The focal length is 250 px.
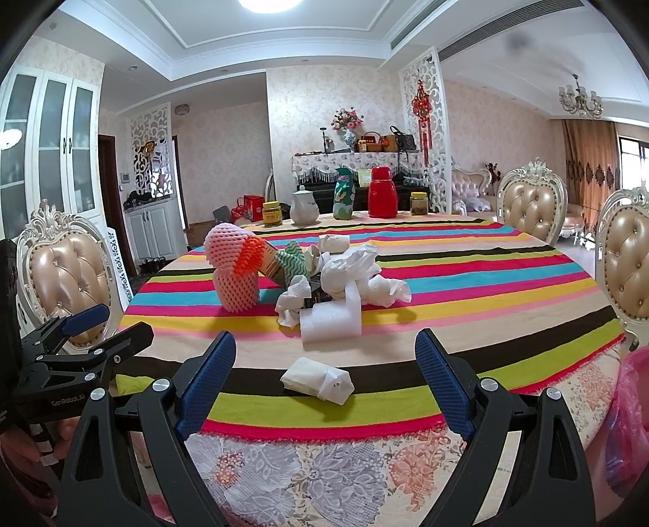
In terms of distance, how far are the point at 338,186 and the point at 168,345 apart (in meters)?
1.010

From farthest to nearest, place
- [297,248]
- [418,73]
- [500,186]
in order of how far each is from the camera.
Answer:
[418,73] > [500,186] > [297,248]

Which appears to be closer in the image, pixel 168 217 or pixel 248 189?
pixel 168 217

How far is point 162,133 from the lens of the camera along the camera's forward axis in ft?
8.971

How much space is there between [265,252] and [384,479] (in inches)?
14.00

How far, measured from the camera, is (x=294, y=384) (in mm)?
240

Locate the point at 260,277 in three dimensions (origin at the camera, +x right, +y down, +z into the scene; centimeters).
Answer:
(-15.3, 2.1, 55.3)

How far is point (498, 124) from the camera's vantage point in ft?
9.659

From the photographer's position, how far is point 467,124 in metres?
2.946

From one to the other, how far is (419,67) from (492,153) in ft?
6.292

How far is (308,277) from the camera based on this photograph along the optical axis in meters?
0.413

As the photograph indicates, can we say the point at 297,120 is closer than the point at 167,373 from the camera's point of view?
No

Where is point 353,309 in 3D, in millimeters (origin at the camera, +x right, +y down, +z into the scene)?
(33, 54, 325)

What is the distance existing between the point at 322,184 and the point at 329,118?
0.942 m

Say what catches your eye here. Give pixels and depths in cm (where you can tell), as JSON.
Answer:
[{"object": "white foam block", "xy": [331, 320], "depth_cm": 32.8}, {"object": "folded white paper wad", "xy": [316, 381], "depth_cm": 22.6}, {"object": "pink plastic bag", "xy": [628, 425]}]

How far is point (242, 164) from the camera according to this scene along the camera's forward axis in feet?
12.069

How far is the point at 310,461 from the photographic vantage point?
0.164m

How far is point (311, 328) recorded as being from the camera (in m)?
0.326
